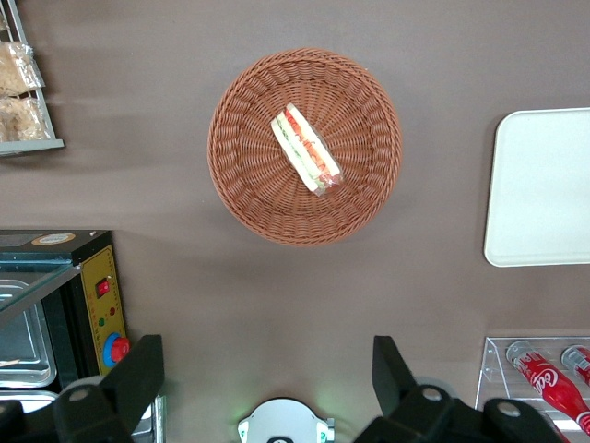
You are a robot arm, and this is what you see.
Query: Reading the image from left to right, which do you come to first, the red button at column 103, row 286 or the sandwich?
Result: the red button
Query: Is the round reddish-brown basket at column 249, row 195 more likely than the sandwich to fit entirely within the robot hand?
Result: no
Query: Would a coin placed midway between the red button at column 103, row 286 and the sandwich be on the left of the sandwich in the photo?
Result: yes
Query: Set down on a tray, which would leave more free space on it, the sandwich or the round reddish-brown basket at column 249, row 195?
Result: the sandwich
